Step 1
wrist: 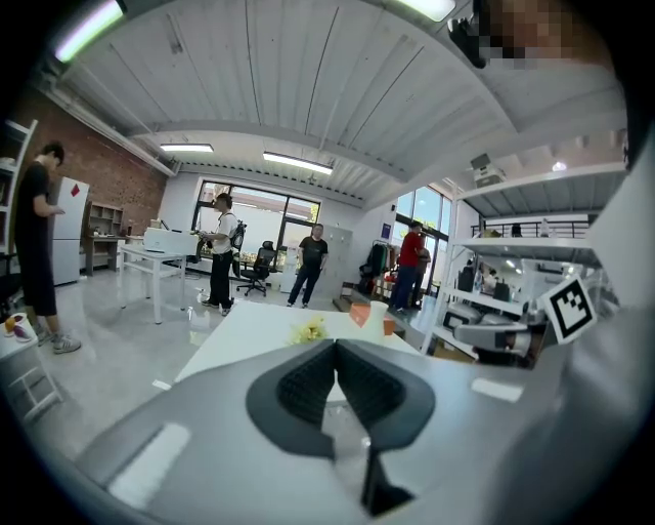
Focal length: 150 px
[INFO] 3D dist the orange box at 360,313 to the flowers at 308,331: 1.3 ft
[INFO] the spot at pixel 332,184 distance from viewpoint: 11.8 ft
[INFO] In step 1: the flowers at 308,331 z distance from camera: 1.5 ft
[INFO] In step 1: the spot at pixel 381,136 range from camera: 5.7 ft
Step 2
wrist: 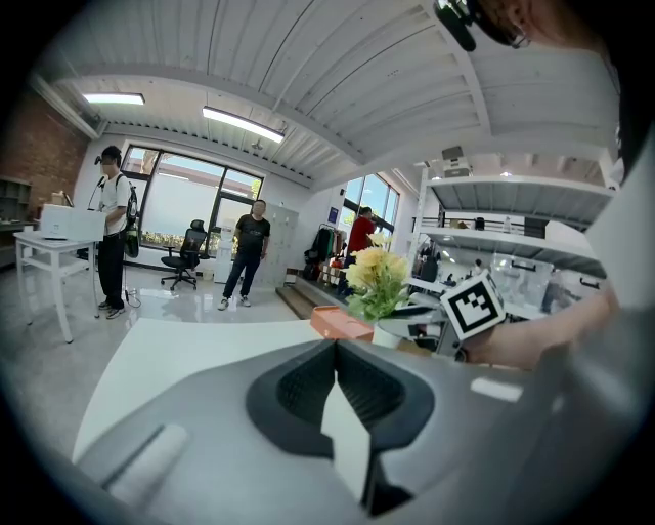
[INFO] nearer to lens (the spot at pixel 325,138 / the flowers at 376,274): the flowers at 376,274
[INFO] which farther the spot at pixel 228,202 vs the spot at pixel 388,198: the spot at pixel 388,198
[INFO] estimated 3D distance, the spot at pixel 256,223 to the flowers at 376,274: 7.2 ft
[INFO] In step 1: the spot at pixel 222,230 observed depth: 5.6 ft
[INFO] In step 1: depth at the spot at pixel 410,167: 7.5 ft
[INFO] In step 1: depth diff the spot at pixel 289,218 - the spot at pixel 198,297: 6.4 ft
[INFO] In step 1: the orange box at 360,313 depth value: 2.6 ft
